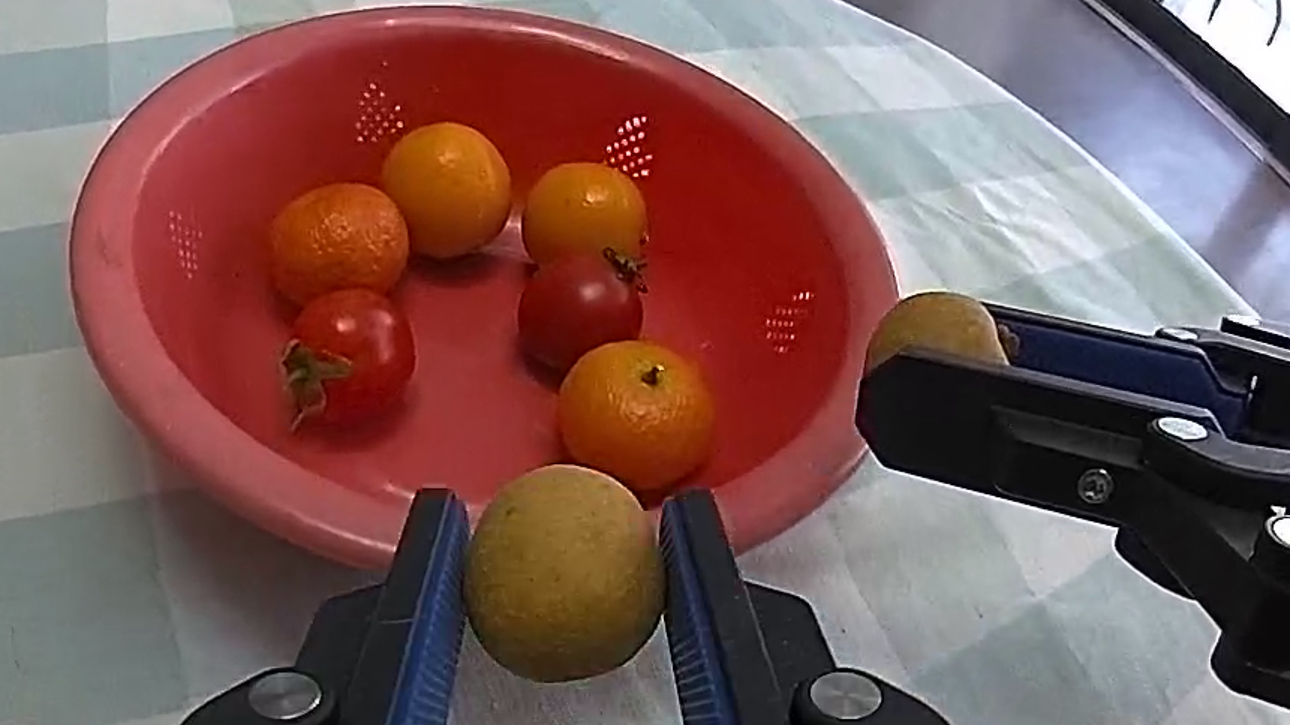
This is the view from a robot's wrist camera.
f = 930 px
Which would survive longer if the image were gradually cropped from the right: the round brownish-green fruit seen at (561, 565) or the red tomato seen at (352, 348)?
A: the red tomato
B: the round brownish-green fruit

A

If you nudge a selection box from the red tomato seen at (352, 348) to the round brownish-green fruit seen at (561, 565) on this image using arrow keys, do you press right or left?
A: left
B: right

B

